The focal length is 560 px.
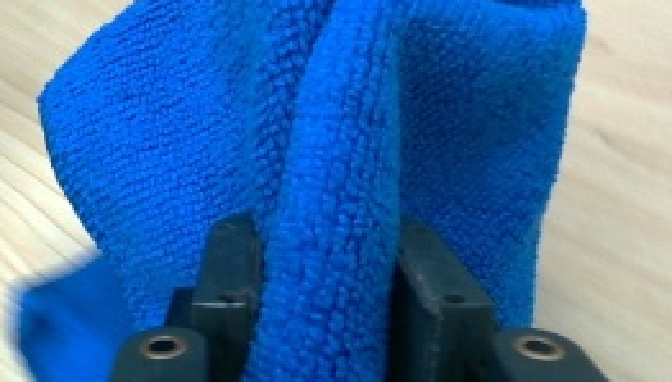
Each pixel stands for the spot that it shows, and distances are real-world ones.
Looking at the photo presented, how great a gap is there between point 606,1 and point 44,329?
0.851ft

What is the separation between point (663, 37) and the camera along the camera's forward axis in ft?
0.791

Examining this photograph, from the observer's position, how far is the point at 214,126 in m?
0.110

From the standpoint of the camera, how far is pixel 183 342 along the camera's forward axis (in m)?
0.066

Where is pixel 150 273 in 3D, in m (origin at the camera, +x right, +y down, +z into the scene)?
(-0.040, 0.018, 0.116)

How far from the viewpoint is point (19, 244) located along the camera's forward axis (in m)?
0.181

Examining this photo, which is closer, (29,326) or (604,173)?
(29,326)

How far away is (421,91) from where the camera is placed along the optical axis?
98mm

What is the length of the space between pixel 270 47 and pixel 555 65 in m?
0.054

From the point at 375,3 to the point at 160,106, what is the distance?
0.053 meters

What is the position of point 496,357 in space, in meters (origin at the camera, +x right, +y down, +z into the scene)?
(0.019, 0.020, 0.068)

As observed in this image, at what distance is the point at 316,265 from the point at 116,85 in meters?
0.071

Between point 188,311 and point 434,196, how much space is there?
0.053 meters

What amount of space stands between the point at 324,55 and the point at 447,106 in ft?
0.084

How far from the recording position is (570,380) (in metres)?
0.063

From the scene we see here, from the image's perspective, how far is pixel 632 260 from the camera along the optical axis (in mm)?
171

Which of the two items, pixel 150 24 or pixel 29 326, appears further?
pixel 29 326

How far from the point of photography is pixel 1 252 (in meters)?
0.179

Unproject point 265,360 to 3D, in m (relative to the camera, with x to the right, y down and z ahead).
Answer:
(-0.010, 0.023, 0.073)

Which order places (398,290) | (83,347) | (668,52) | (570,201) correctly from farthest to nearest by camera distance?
(668,52) > (570,201) > (83,347) > (398,290)

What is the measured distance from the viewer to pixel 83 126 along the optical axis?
0.120 metres

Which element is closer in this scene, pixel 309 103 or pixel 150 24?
pixel 309 103

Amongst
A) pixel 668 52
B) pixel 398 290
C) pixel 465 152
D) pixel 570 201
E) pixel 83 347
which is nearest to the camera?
pixel 398 290
